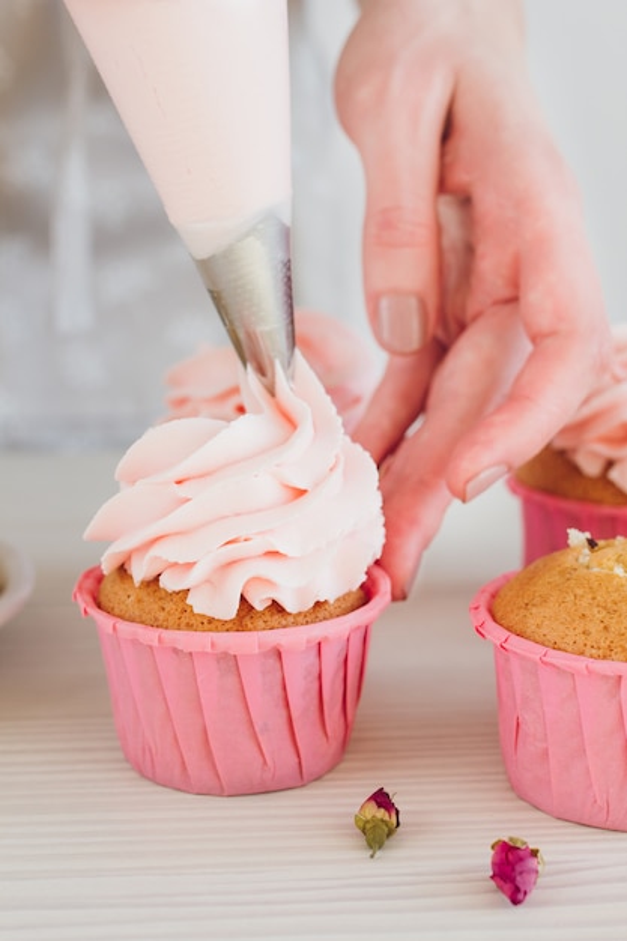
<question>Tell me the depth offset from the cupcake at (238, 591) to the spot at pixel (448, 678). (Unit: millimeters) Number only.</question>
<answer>69</answer>
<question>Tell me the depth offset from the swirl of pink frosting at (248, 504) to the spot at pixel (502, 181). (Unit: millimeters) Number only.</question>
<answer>91</answer>
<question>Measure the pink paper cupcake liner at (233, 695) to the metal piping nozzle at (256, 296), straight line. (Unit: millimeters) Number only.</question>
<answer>86</answer>
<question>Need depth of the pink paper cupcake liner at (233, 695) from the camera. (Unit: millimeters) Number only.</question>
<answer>402</answer>
